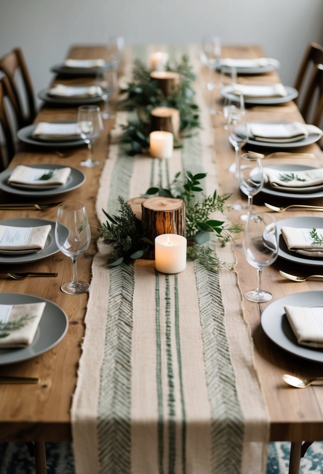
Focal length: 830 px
Of the gray dinner plate @ (279,145) and the point at (104,289), the one with the larger depth is the gray dinner plate @ (279,145).
Along the camera's viewing axis, the golden cutlery @ (285,154) is two hundred fifty-two centimetres out.
In the comparison between the wood log candle holder @ (159,217) and the folded napkin @ (282,131), the closer to the camera is the wood log candle holder.
Between the point at (81,296) and the point at (262,115), the lens is nearest to the point at (81,296).
From the viewpoint of this photo, the wine glass @ (73,240) is one hundred eighty-five centimetres away.
The range from the camera to the point at (37,373) is one hundred seventy centimetres.
